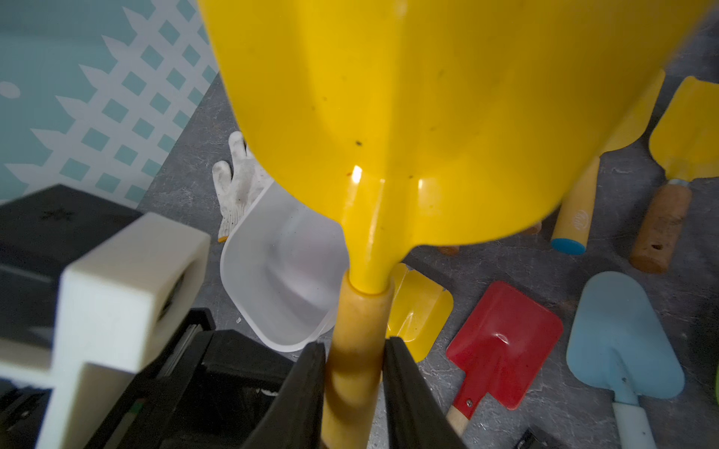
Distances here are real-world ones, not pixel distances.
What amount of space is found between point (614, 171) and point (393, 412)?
1.107 feet

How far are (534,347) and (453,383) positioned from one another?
0.081 metres

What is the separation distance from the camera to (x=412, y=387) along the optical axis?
0.235 feet

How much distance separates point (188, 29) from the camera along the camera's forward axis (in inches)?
20.97

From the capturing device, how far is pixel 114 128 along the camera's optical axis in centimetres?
47.6

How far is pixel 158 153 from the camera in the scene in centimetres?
54.9

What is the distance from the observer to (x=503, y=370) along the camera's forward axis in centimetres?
23.6

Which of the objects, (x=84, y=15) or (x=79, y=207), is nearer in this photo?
(x=79, y=207)

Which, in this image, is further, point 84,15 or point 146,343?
point 84,15

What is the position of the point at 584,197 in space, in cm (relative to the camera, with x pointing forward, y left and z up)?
(24.2, -22.2, 1.8)

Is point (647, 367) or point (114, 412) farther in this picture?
point (647, 367)

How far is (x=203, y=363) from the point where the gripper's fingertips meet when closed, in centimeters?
7.6

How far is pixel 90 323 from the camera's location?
0.204 ft

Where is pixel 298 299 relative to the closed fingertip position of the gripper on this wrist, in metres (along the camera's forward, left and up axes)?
(0.230, 0.072, -0.049)

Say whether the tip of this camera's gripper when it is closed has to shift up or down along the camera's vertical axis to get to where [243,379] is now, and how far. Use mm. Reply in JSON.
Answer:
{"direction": "down", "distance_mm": 23}

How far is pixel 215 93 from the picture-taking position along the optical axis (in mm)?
537

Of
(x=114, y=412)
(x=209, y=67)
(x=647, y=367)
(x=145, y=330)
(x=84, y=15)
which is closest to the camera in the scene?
(x=145, y=330)

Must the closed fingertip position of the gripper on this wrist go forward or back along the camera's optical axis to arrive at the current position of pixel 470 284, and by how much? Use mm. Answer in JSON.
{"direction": "forward", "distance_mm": 176}

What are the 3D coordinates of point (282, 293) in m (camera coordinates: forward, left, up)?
(0.335, 0.096, -0.094)

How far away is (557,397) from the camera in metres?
0.222

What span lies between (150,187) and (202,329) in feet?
1.630

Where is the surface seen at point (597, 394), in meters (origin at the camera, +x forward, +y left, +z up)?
(0.215, -0.208, -0.142)

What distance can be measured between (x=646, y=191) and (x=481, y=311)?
197 mm

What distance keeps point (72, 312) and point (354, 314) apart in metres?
0.071

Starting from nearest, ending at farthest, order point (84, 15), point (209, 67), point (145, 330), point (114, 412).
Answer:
point (145, 330)
point (114, 412)
point (84, 15)
point (209, 67)

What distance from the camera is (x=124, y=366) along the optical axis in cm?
6.7

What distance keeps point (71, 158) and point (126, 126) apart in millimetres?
100
